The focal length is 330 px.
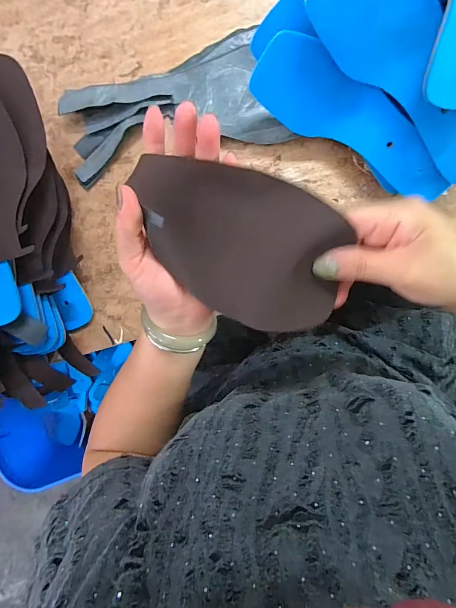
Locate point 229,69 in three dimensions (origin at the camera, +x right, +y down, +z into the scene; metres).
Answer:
(0.001, -0.286, 0.409)

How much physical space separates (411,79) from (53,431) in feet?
4.187

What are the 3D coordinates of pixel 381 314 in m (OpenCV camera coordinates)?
(0.240, 0.016, 0.523)

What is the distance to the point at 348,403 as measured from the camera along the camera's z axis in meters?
0.273

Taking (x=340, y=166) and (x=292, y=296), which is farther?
(x=340, y=166)

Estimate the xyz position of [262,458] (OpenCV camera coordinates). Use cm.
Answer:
(2.7, 11.9, 25.8)

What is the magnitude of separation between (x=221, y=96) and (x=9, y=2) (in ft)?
1.124

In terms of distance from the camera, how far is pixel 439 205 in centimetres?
39.6

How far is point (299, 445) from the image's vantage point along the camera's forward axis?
0.265 metres

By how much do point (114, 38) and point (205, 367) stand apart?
1.572 ft

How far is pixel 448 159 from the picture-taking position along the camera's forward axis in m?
0.340

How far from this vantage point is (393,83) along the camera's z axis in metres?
0.328

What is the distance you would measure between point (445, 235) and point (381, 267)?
0.041 meters

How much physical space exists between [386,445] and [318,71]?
0.360 metres

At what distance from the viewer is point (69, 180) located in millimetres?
448

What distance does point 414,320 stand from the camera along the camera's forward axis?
1.664 ft

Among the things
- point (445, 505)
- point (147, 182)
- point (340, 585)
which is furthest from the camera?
point (147, 182)

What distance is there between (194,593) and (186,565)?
1.5cm

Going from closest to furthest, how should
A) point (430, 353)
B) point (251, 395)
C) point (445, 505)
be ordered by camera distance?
point (445, 505)
point (251, 395)
point (430, 353)

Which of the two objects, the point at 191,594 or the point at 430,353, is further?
the point at 430,353

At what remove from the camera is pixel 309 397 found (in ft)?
1.029

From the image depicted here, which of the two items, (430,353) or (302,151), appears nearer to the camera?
(302,151)

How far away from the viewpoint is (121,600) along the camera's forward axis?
189 millimetres
